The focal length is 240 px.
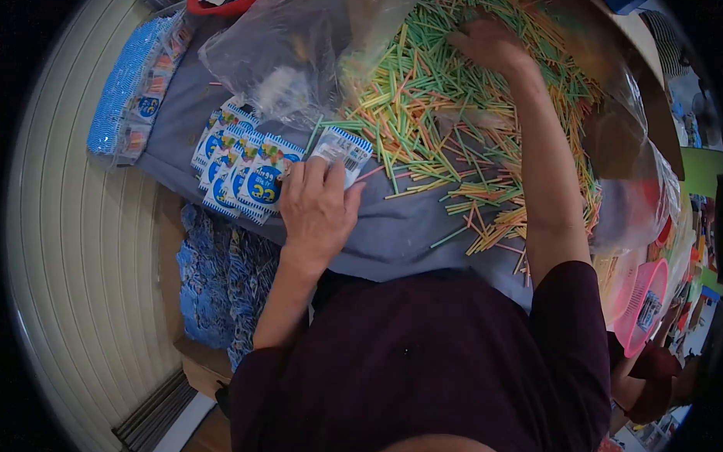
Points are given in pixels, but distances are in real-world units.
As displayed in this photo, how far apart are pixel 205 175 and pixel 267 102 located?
0.144m

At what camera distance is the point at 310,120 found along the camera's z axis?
318 mm

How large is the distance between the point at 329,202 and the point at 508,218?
0.905 feet

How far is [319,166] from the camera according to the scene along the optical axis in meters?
0.277

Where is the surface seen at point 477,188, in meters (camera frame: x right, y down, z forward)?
(0.173, -0.057, 0.325)

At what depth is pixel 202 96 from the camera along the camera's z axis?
321mm

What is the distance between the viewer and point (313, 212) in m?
0.254

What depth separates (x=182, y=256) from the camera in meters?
0.610

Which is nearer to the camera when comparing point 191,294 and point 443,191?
point 443,191

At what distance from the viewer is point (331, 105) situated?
0.298 meters

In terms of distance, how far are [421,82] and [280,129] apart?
0.706 ft

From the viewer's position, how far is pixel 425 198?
332 millimetres

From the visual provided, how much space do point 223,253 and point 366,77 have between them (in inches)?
24.67

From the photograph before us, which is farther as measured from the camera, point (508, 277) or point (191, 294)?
point (191, 294)

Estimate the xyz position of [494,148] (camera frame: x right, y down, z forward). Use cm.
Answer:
(20.6, -12.2, 31.7)

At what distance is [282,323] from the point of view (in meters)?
0.282

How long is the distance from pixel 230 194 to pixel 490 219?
0.399 metres

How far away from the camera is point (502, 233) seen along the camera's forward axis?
13.02 inches

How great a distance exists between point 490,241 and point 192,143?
0.544 m

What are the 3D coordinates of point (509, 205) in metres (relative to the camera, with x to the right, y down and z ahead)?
(0.232, -0.033, 0.322)
